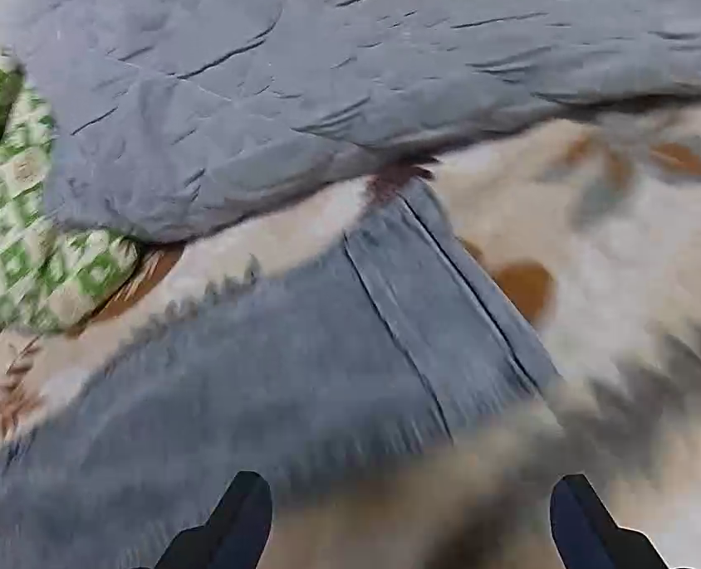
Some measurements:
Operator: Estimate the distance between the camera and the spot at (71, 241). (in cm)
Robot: around 44 centimeters
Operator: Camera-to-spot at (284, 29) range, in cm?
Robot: around 34 centimeters
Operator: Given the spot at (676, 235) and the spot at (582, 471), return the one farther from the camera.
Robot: the spot at (676, 235)
